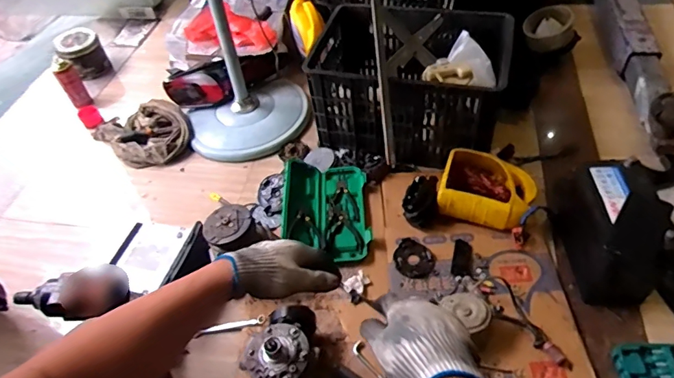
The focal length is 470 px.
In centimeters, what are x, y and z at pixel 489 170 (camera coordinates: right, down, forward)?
(38.8, -4.7, 120.2)

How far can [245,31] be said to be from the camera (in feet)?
4.984

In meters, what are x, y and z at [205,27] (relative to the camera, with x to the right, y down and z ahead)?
(-0.422, -0.520, 1.521)

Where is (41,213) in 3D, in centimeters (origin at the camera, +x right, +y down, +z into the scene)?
(-80.3, 6.8, 128.6)

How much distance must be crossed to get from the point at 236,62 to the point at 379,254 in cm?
72.3

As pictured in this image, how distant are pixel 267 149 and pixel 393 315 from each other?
3.141 feet

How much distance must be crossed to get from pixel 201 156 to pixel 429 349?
3.638 ft

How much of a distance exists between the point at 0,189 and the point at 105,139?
31.1 centimetres

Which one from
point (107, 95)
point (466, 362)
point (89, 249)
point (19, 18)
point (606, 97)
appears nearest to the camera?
point (466, 362)

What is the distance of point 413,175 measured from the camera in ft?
3.938

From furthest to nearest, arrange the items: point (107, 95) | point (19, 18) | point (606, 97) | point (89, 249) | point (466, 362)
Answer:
point (19, 18)
point (107, 95)
point (606, 97)
point (89, 249)
point (466, 362)

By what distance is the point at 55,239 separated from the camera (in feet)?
4.036

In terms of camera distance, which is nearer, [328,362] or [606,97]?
[328,362]

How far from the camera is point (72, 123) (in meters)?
1.450

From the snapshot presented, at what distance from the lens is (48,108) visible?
1.459 m

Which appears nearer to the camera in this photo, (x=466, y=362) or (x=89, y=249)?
(x=466, y=362)

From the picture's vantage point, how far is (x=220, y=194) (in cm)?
127.6

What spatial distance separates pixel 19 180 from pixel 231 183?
24.75 inches

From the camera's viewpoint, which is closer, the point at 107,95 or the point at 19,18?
the point at 107,95

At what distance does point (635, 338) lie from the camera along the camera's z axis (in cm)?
95.8

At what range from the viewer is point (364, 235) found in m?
1.119

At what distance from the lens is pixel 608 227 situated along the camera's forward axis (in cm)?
88.7

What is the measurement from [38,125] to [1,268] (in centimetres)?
46.6
